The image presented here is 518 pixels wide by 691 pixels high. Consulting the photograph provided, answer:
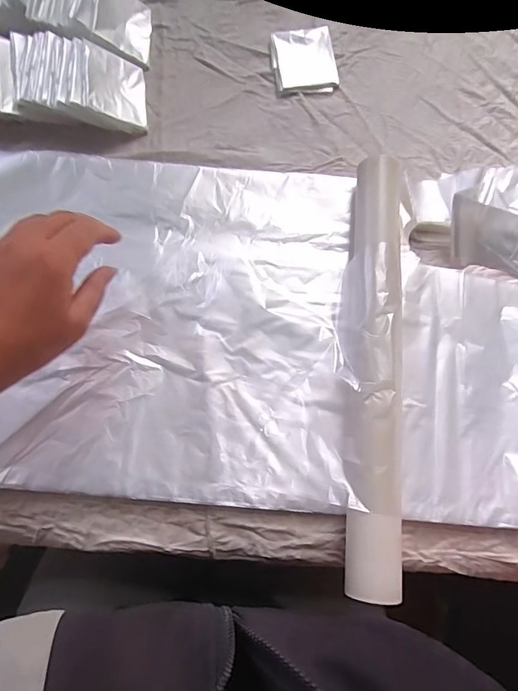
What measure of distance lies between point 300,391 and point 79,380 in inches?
7.34

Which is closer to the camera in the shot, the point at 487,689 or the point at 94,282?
the point at 487,689

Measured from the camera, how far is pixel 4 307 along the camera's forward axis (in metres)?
0.246

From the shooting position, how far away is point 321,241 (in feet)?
1.352

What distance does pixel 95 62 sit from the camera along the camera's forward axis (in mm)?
436

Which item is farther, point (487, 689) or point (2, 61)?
point (2, 61)

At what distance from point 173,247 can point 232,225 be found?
2.38 inches

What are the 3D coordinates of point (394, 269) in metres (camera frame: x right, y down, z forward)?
(0.115, -0.064, 0.366)

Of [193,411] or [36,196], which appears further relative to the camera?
[36,196]

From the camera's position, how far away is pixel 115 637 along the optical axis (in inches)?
7.81

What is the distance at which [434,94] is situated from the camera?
477 mm

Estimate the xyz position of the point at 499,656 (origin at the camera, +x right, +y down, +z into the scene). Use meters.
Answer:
(0.237, 0.306, 0.426)

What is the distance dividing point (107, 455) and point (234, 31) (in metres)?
0.484

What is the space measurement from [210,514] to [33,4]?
0.530 metres

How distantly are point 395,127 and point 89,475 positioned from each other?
45.2cm

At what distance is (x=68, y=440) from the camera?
34.8cm

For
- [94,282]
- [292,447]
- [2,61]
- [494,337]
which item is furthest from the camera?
[2,61]

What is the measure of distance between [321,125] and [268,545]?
16.14 inches

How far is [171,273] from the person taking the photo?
1.281 feet

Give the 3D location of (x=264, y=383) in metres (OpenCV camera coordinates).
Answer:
(0.005, 0.032, 0.368)

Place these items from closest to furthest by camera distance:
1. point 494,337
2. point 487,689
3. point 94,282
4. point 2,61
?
point 487,689 < point 94,282 < point 494,337 < point 2,61

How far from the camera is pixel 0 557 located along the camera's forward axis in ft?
2.734

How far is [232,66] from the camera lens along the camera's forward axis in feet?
1.585
